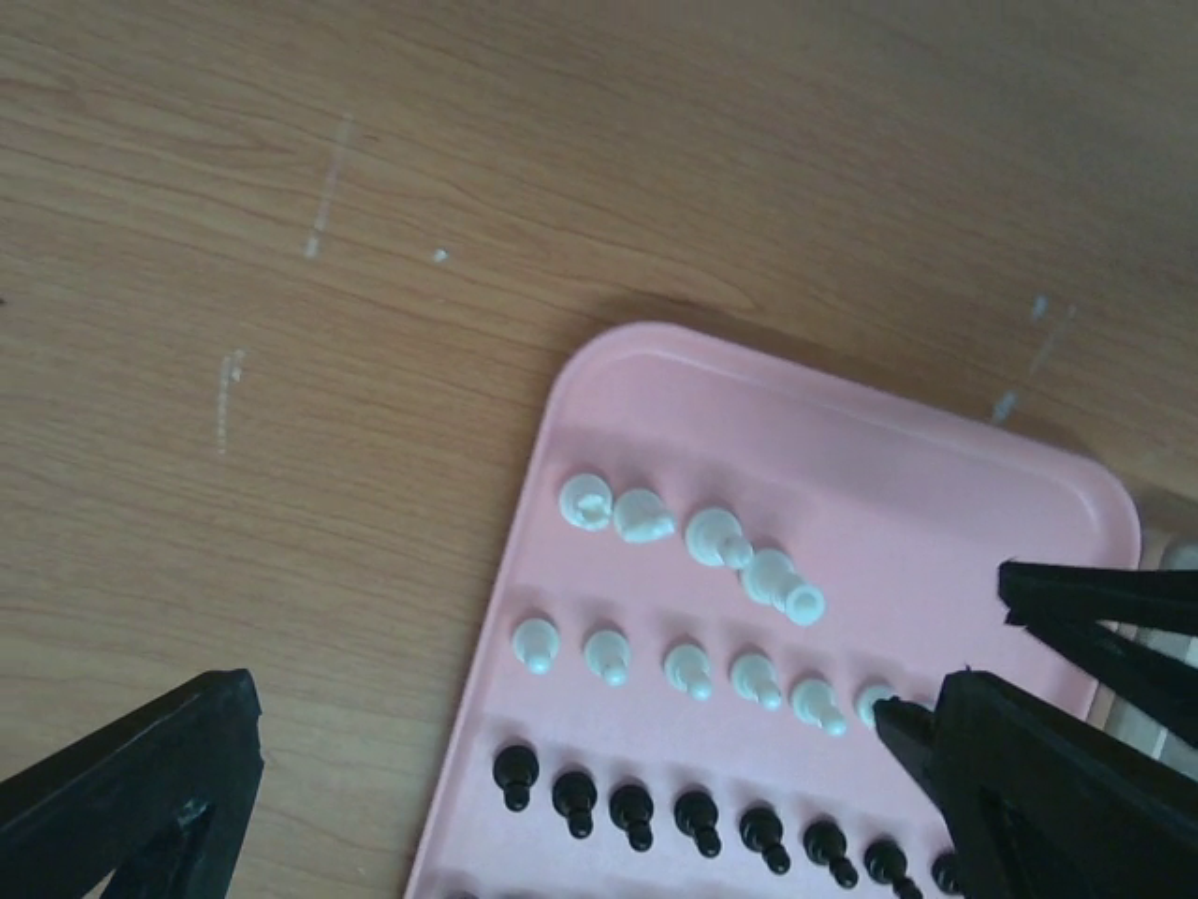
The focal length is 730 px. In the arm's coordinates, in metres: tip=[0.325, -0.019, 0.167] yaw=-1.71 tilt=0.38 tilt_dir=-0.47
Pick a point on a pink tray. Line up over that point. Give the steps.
Pink tray: at (895, 501)
Spot straight below the gripper: (539, 524)
Error right in the picture ≈ 0.127 m
Error up in the picture ≈ 0.005 m
Picture right, in the arm's axes = (cos(yaw), sin(yaw)) = (cos(-1.71), sin(-1.71)) = (-0.139, -0.990)
Picture up, in the arm's axes = (-sin(yaw), cos(yaw)) = (0.990, -0.139)
Move = error right · picture right + error up · picture up = 0.127 · (-0.139, -0.990) + 0.005 · (0.990, -0.139) = (-0.013, -0.126) m
Target = tip + move = (0.325, -0.019) + (-0.013, -0.126) = (0.312, -0.145) m
Distance to move = √((-0.013)² + (-0.126)²) = 0.127 m
Lined up already (within 0.02 m)? 0.127 ≥ 0.02, so no
